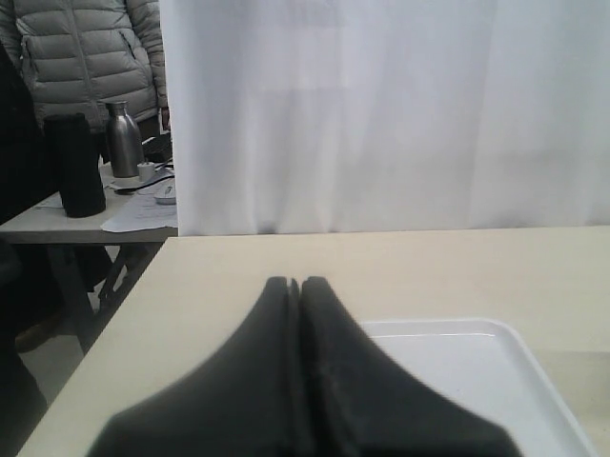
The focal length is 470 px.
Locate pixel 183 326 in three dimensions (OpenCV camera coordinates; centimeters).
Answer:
(-12.7, 12.7, 50.1)

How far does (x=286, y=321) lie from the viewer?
91 mm

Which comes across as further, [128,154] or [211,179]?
[128,154]

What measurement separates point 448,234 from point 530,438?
13.86 inches

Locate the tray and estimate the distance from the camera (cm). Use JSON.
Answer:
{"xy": [458, 371], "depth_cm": 41.8}

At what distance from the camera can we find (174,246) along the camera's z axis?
0.685 meters

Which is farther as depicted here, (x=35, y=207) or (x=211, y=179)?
(x=35, y=207)

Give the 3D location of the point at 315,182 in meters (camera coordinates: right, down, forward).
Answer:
(0.017, -0.036, 0.662)

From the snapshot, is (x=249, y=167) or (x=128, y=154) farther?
(x=128, y=154)

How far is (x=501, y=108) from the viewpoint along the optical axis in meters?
0.619

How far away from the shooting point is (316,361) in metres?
0.079

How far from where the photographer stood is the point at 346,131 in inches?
24.89

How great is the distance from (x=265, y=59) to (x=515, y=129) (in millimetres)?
343

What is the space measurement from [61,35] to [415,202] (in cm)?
114.7

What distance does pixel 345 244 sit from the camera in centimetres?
66.3

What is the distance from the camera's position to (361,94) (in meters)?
0.611

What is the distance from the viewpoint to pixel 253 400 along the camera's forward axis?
6.2 centimetres

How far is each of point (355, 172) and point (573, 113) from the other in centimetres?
29.4
